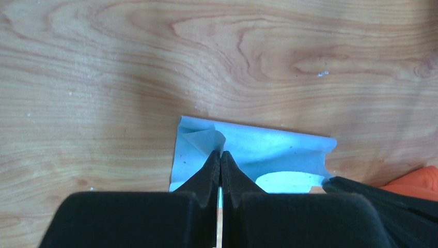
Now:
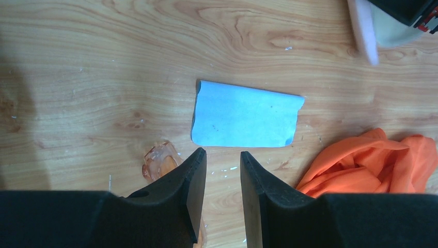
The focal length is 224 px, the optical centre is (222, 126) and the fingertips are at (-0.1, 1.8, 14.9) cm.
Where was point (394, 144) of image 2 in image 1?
out of view
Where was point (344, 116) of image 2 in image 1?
[388, 154]
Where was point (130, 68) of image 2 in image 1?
[61, 124]
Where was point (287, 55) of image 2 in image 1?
[319, 84]
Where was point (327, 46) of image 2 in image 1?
[385, 65]
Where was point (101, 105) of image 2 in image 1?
[22, 176]
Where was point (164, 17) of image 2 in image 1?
[110, 40]
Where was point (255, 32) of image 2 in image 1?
[272, 54]
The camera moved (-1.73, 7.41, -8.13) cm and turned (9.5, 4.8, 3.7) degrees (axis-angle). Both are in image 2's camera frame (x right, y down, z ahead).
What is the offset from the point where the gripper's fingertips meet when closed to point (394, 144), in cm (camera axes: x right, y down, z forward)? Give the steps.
In image 1: out of view, so can't triangulate
Depth by eye ≈ 29.1 cm
Right of the camera ≈ 22.7 cm
Down from the camera ≈ 2.5 cm
From the fingertips = (right, down, depth) - fingertips = (22.7, 2.5, 29.1) - (-0.1, 1.8, 14.9) = (22.8, 0.7, 14.2) cm
Between the fingers? no
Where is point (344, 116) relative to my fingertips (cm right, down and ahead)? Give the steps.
In image 1: (388, 154)
Lens distortion: small
Corrected for the turn = (388, 154) rotated by (-9.5, -4.8, -3.7) degrees = (368, 180)
Parallax in y = 180 - 116 = 64 px
Pixels from centre = 180 - 126 = 54 px
Depth = (focal length · move down - pixels from centre · move ahead) / parallax = (224 · 7.41 - 54 · (-8.13)) / 64 = (1659.84 - (-439.02)) / 64 = 2098.86 / 64 = 32.8 cm
Right of the camera = (x - centre x) · depth / focal length = (344 - 222) · 32.8 / 224 = 17.9 cm
Down from the camera = (y - centre y) · depth / focal length = (116 - 126) · 32.8 / 224 = -1.5 cm
From the fingertips = (right, down, depth) - fingertips = (17.9, -1.5, 32.8) - (-0.1, 1.8, 14.9) = (18.0, -3.3, 17.9) cm
Between the fingers? no
